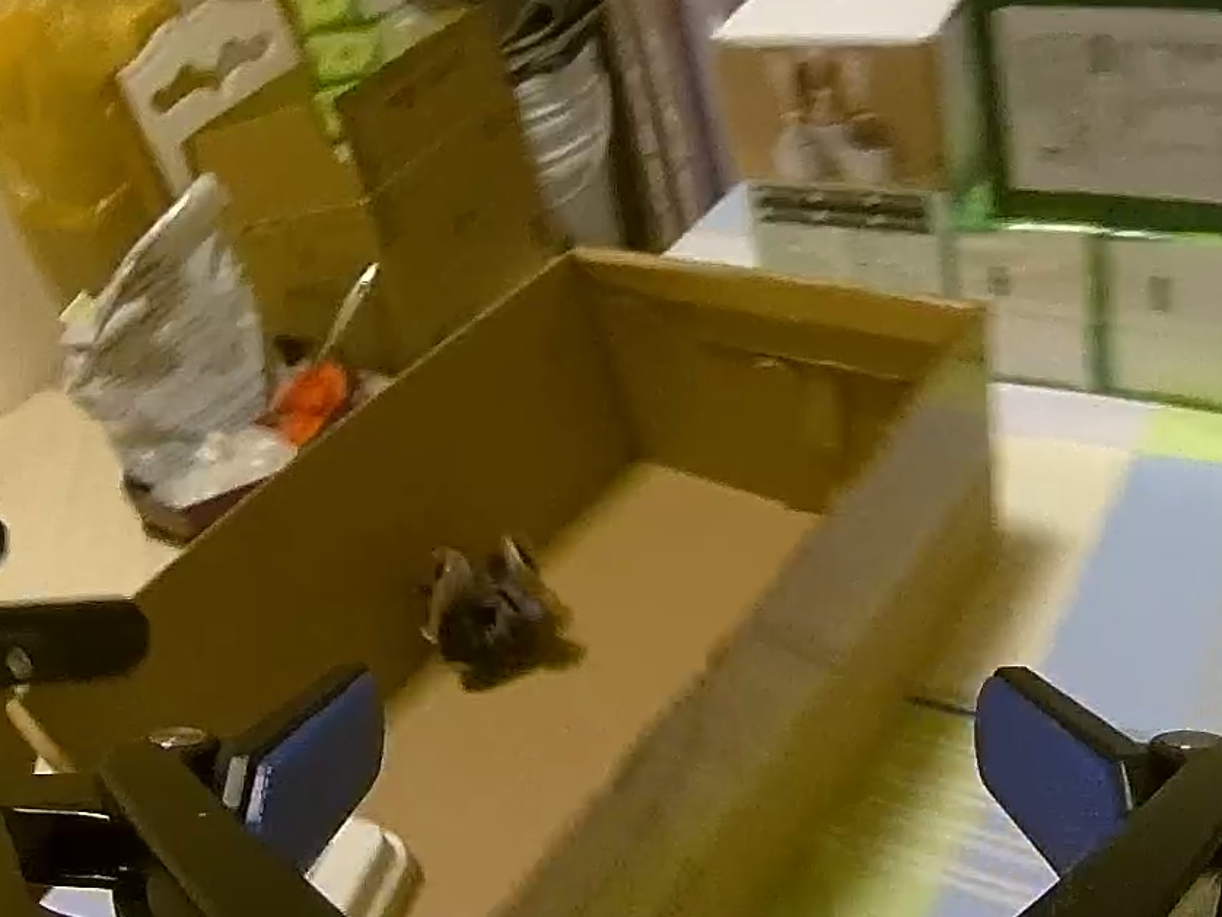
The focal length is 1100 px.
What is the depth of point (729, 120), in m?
0.61
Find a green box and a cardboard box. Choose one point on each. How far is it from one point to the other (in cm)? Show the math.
Green box: pixel (1180, 40), depth ≈ 42.5 cm
Cardboard box: pixel (742, 473), depth ≈ 54.2 cm
Offset in the image plane ≈ 27.0 cm
Depth offset = 54.2 − 42.5 = 11.7 cm
Straight-line distance = √(offset in the image plane² + depth offset²) = √(27.0² + 11.7²) = 29.4 cm
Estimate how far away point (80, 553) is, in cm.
116.8
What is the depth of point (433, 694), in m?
0.48
